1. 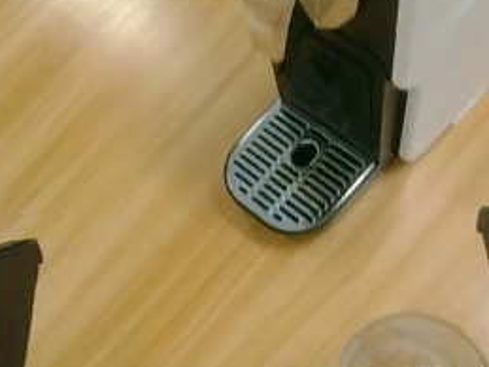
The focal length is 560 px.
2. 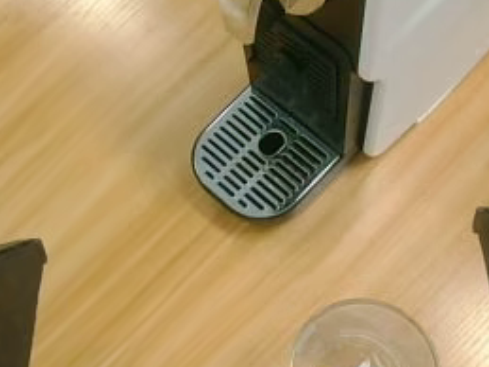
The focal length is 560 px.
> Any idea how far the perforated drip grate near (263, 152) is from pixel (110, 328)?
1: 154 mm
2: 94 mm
1
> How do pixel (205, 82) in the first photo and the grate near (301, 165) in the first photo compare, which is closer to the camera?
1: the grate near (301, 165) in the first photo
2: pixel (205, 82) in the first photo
1
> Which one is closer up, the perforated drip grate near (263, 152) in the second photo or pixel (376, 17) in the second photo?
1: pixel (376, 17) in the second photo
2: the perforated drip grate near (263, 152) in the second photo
1
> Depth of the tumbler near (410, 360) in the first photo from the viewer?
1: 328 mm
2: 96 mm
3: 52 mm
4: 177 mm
1
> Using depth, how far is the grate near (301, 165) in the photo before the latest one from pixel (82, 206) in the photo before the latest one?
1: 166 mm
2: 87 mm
1
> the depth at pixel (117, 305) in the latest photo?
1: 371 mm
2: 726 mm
1
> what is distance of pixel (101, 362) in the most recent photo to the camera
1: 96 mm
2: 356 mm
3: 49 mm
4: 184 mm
2
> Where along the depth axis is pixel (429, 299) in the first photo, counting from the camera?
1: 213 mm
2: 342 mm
2
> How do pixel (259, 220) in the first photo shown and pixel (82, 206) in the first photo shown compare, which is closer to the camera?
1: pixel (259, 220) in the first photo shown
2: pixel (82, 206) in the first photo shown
1
